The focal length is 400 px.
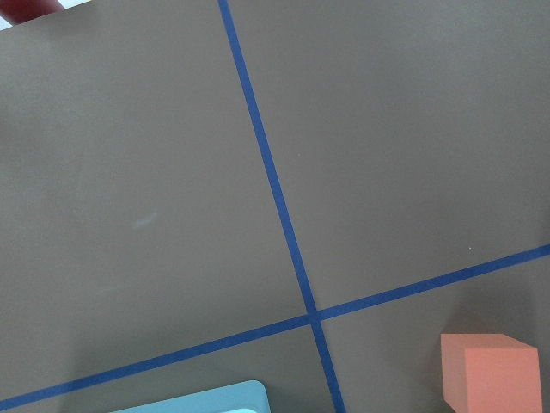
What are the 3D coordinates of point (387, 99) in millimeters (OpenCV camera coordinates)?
(118, -114, 419)

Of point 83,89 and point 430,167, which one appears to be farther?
point 83,89

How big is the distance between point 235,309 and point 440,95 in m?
0.307

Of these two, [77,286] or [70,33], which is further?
[70,33]

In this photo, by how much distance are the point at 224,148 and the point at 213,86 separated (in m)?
0.069

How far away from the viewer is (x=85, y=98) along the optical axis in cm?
43.7

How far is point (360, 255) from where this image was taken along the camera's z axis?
15.96 inches

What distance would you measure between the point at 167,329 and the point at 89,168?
0.190 meters

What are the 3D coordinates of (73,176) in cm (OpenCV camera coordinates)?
(-21.7, -3.4, 43.0)

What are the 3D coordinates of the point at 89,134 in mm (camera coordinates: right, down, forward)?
(-201, -80, 433)

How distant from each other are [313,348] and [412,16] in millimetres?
362

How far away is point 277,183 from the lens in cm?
41.7

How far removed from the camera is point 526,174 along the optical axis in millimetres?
404

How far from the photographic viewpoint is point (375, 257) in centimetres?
40.4

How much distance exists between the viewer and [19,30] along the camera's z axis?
17.72 inches

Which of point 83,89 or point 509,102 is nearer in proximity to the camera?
point 509,102

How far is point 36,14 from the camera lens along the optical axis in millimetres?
488

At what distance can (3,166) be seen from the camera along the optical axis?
0.435m

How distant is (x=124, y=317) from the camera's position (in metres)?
0.413

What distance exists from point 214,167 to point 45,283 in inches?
8.53

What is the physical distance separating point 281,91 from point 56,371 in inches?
14.75
